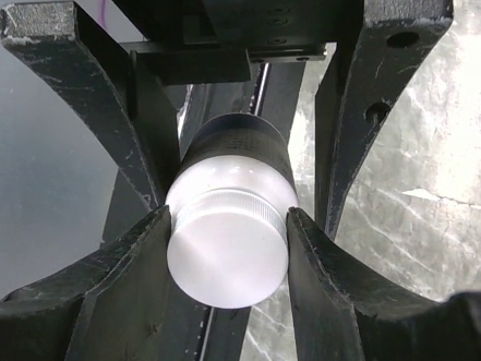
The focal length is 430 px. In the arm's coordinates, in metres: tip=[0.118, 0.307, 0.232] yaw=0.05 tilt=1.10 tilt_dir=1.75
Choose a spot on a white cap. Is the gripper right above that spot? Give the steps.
White cap: pixel (228, 243)
Going straight down, the gripper lands at: (229, 217)
Offset right in the picture ≈ 0.005 m
Offset up in the picture ≈ -0.009 m
Picture right, in the arm's axes = (cos(yaw), sin(yaw)) = (cos(0.05), sin(0.05)) = (0.999, 0.050)
Picture up, in the arm's axes = (-sin(yaw), cos(yaw)) = (-0.050, 0.999)
Move = offset right · picture right + offset up · picture up = 0.005 · (0.999, 0.050) + (-0.009) · (-0.050, 0.999) = (0.005, -0.009) m
Target = tip + move = (0.118, 0.307) + (0.005, -0.009) = (0.123, 0.298) m
Distance to move = √(0.005² + (-0.009)²) = 0.010 m
Lined up (within 0.02 m)? 0.010 < 0.02, so yes
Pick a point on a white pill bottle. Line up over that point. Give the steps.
White pill bottle: pixel (230, 199)
Going straight down, the gripper lands at: (229, 217)
Offset right in the picture ≈ 0.005 m
Offset up in the picture ≈ 0.005 m
Picture right, in the arm's axes = (cos(yaw), sin(yaw)) = (cos(0.05), sin(0.05)) = (0.999, 0.050)
Picture up, in the arm's axes = (-sin(yaw), cos(yaw)) = (-0.050, 0.999)
Move = offset right · picture right + offset up · picture up = 0.005 · (0.999, 0.050) + 0.005 · (-0.050, 0.999) = (0.005, 0.005) m
Target = tip + move = (0.118, 0.307) + (0.005, 0.005) = (0.123, 0.312) m
Distance to move = √(0.005² + 0.005²) = 0.007 m
Lined up before the move (within 0.02 m)? 0.007 < 0.02, so yes
